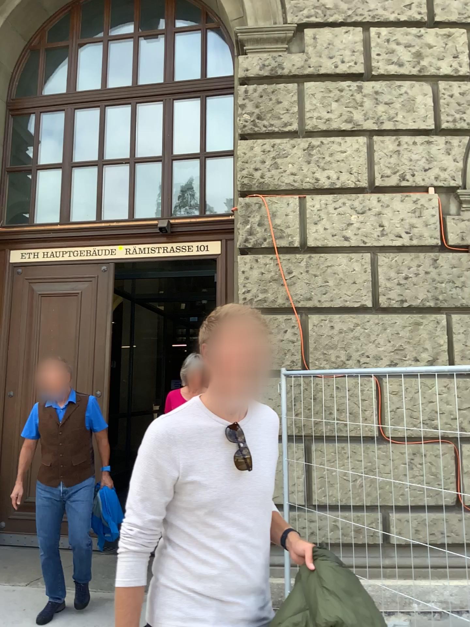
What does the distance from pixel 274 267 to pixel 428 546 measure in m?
2.43

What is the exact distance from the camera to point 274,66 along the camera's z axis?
15.0 feet

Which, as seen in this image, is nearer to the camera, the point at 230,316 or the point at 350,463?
the point at 230,316

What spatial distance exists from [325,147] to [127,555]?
3792 mm

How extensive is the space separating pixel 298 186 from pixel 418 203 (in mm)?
1004

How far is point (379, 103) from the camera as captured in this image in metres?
4.47

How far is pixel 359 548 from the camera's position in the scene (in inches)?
154

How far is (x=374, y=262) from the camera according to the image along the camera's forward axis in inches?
167

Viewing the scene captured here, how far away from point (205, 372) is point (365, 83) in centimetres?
380

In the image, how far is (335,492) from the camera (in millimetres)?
3982

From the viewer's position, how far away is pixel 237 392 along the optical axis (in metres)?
1.59

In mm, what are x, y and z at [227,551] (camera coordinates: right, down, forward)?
(-24, 682, 1486)

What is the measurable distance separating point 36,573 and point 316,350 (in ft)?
10.4

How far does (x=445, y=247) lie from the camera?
14.0ft

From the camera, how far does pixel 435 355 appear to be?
13.5ft

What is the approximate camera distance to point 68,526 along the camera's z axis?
3.64 meters

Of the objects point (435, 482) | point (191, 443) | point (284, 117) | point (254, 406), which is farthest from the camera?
point (284, 117)

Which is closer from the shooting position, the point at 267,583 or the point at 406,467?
the point at 267,583

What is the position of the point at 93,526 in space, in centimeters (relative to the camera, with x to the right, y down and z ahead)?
(-102, 154, 374)

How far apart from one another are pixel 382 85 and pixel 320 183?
40.4 inches

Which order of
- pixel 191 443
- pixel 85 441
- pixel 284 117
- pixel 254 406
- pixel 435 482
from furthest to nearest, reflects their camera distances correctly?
1. pixel 284 117
2. pixel 435 482
3. pixel 85 441
4. pixel 254 406
5. pixel 191 443

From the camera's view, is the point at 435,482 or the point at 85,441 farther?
the point at 435,482

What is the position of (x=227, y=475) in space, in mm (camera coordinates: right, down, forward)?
(-25, 481, 1535)
